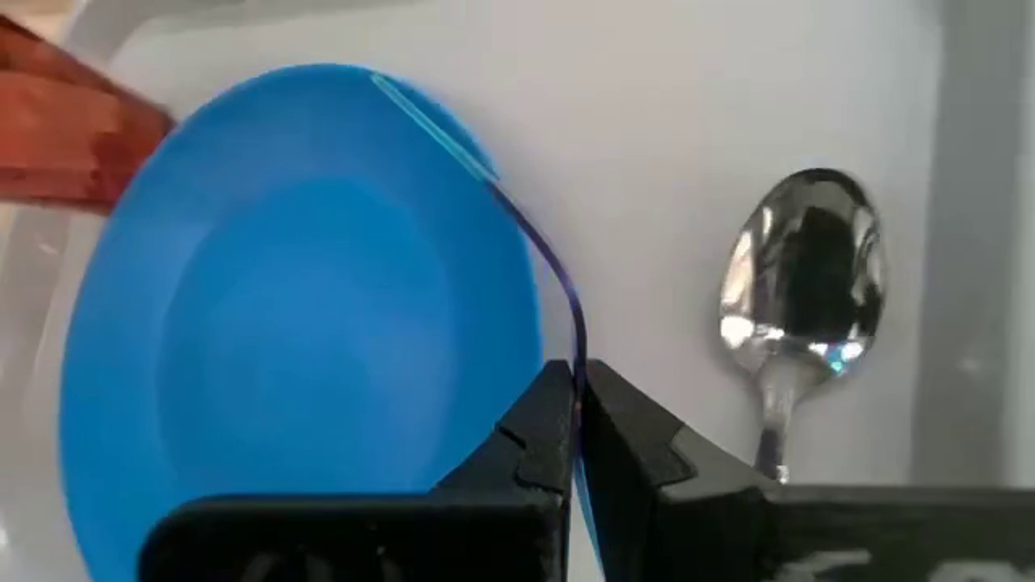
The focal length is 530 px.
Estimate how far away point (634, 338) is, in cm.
17.6
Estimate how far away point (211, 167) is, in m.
0.24
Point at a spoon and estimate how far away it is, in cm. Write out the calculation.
Pixel: (806, 274)
Edge pixels: (761, 419), (843, 174)
Apparent size = sqrt((843 - 761)^2 + (419 - 174)^2) = 258 px
True size ≈ 7.4 cm
Distance = focal length * true size / apparent size = 530 * 7.4 / 258 = 15.2 cm
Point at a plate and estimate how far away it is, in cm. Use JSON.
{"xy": [303, 354], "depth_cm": 22.4}
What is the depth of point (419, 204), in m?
0.21
